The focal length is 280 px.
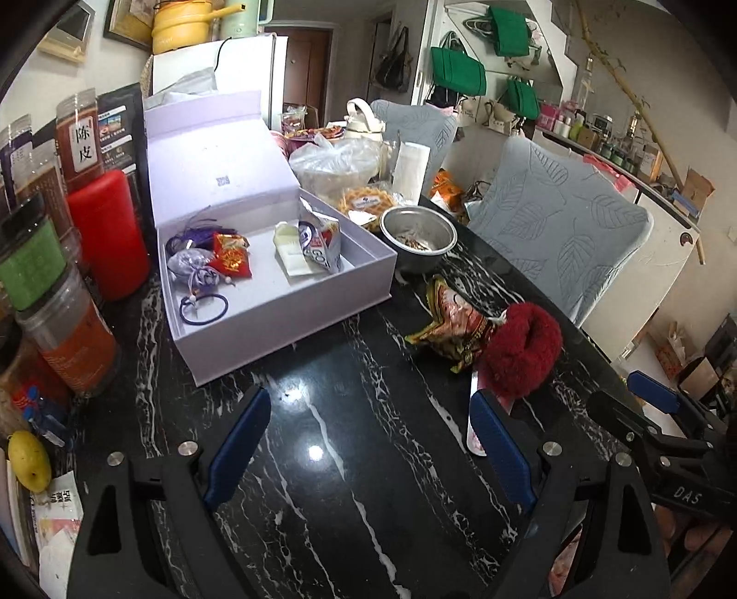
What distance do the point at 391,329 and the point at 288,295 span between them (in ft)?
0.37

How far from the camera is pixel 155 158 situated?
30.4cm

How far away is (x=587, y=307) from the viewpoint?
1.556ft

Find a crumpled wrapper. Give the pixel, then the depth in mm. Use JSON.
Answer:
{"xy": [454, 330], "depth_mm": 234}

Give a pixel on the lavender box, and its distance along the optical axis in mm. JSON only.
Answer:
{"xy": [295, 318], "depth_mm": 241}

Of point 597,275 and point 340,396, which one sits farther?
point 597,275

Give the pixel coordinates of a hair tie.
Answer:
(205, 308)

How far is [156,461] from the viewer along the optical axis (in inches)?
2.25

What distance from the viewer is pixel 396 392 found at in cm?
23.2

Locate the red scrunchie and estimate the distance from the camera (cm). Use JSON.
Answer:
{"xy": [523, 353], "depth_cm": 20.1}

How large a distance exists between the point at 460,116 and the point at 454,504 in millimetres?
2317

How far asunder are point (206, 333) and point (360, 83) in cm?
337.3

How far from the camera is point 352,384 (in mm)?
233

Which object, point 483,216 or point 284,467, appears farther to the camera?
point 483,216

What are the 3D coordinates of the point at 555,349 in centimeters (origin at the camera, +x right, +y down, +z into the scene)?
(16.6, 3.3, 20.8)

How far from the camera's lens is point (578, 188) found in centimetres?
48.1

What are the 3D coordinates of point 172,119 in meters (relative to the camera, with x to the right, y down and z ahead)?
(-0.335, -0.332, 0.314)

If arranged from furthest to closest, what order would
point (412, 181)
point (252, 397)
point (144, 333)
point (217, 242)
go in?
point (412, 181), point (217, 242), point (144, 333), point (252, 397)

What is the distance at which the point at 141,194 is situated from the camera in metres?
0.30

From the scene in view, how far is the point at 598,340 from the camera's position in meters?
1.25

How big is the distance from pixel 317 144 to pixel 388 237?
286 mm
